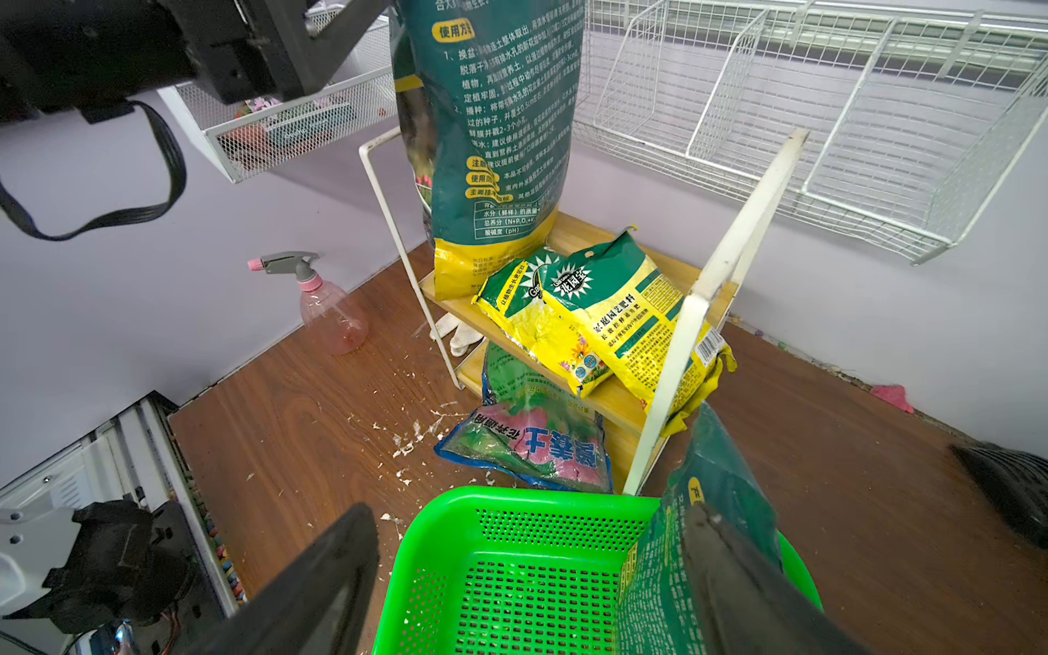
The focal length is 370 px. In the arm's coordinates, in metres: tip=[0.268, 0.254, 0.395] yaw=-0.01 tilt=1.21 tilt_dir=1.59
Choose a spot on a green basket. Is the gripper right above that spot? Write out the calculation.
Green basket: at (545, 530)
Spot straight below the gripper: (548, 641)
Offset right in the picture ≈ -0.001 m
Offset up in the picture ≈ 0.084 m
Picture right, in the arm's axes = (cos(yaw), sin(yaw)) = (cos(-0.01), sin(-0.01)) = (1.000, -0.010)
Picture up, in the arm's axes = (-sin(yaw), cos(yaw)) = (0.010, 1.000)
Move = offset right × picture right + offset up × picture up = -0.001 × (1.000, -0.010) + 0.084 × (0.010, 1.000) = (0.000, 0.084) m
Target = tip + move = (0.268, 0.254) + (0.000, 0.084) = (0.268, 0.338) m
Distance to move = √(0.000² + 0.084²) = 0.084 m
Lined up (within 0.02 m)? 0.084 ≥ 0.02, so no
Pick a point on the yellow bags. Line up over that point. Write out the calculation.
Yellow bags: at (619, 317)
Spot straight below the gripper: (548, 641)
Offset right in the picture ≈ 0.065 m
Offset up in the picture ≈ 0.173 m
Picture right, in the arm's axes = (cos(yaw), sin(yaw)) = (cos(-0.01), sin(-0.01)) = (1.000, -0.010)
Picture up, in the arm's axes = (-sin(yaw), cos(yaw)) = (0.010, 1.000)
Move = offset right × picture right + offset up × picture up = 0.065 × (1.000, -0.010) + 0.173 × (0.010, 1.000) = (0.067, 0.172) m
Target = tip + move = (0.268, 0.254) + (0.067, 0.172) = (0.335, 0.426) m
Distance to move = √(0.067² + 0.172²) = 0.185 m
Lined up already (within 0.02 m)? 0.185 ≥ 0.02, so no
